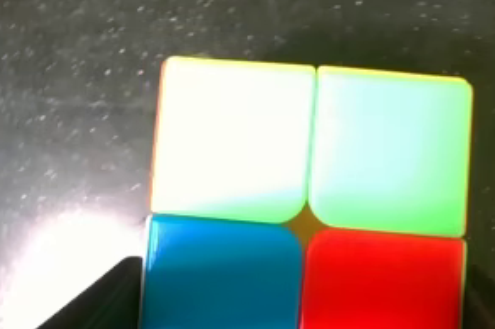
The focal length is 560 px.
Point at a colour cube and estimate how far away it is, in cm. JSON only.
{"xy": [329, 321], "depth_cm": 8.7}
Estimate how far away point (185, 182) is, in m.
0.090
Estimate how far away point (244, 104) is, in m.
0.091
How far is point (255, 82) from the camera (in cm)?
9.2
